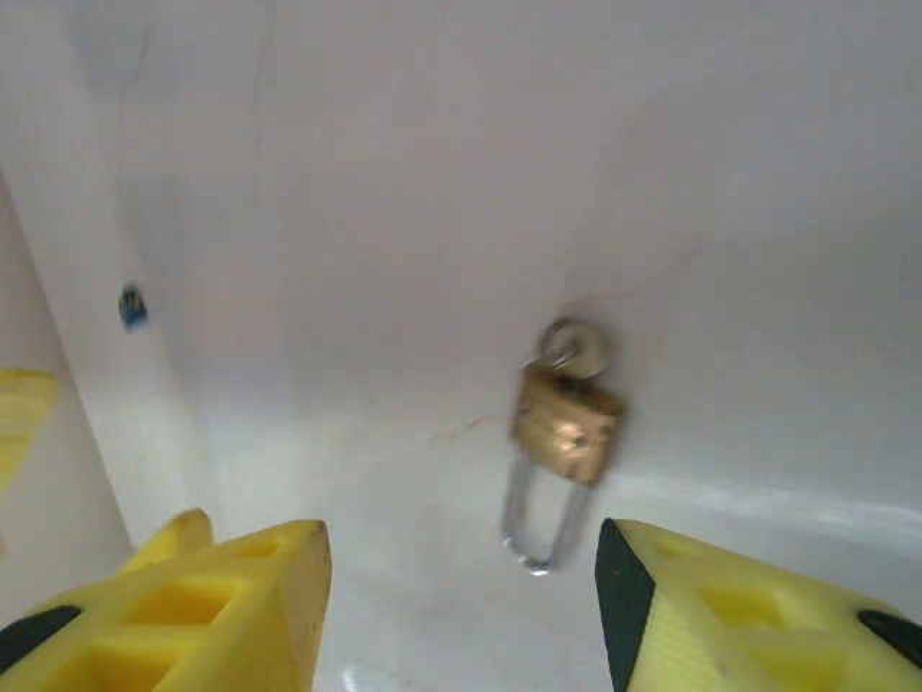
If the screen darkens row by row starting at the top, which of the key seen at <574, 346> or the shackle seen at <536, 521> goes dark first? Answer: the key
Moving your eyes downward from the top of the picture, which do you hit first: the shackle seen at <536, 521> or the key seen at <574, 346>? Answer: the key
